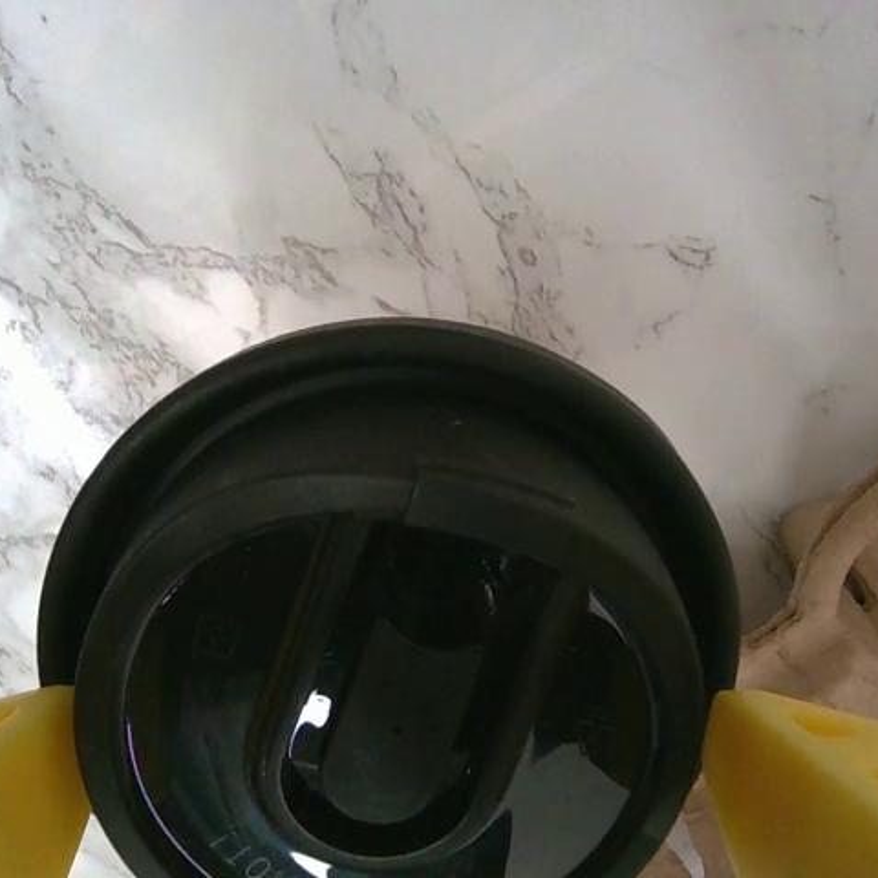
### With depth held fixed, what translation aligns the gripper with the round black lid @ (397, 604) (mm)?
left 0mm / up 18mm

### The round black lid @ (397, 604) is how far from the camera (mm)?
around 87mm

